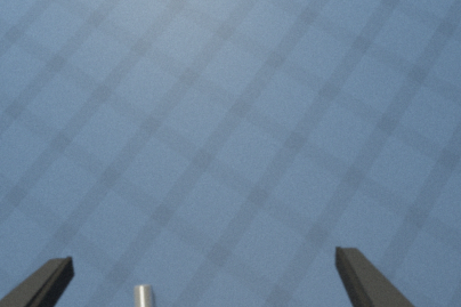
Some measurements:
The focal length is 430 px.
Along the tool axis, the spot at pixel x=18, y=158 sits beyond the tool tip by 11.5 centimeters.
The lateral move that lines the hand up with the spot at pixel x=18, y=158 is 10.5 centimeters left.
